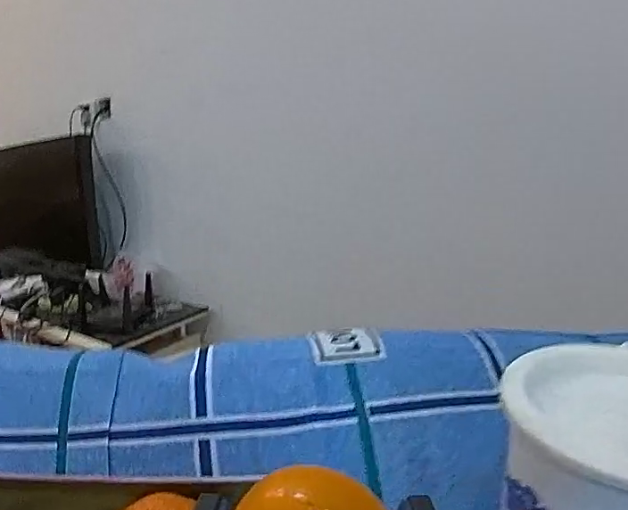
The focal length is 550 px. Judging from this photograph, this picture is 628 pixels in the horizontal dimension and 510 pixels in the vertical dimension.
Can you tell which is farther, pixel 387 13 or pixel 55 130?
pixel 55 130

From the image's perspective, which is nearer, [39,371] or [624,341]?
[39,371]

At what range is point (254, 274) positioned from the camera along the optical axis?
1489 mm

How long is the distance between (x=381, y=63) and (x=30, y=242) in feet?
4.717

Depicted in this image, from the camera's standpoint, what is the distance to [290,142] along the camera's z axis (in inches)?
53.27

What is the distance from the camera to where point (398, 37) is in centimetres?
114.6

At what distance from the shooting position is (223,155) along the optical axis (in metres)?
1.474

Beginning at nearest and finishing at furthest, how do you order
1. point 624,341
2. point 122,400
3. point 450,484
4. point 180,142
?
point 450,484 < point 122,400 < point 624,341 < point 180,142

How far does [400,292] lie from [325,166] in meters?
0.350

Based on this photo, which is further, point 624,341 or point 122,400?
point 624,341

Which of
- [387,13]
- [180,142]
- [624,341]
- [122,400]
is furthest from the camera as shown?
[180,142]

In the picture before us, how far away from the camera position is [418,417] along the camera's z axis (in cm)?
26.3

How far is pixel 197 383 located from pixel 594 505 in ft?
0.652

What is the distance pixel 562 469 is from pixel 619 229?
980 mm

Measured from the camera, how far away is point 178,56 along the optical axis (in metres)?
1.502

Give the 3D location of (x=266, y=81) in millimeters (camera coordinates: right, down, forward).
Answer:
(-119, -449, 1358)

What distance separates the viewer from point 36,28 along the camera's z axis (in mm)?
1884

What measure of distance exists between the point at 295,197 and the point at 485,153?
0.491m

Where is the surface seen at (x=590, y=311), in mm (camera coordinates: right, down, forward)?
(563, 94, 1019)

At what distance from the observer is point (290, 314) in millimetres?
1447

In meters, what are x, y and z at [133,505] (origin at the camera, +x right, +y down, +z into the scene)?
(-0.071, 0.095, 0.189)

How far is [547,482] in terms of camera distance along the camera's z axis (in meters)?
0.147

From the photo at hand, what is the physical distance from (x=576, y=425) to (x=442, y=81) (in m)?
1.065
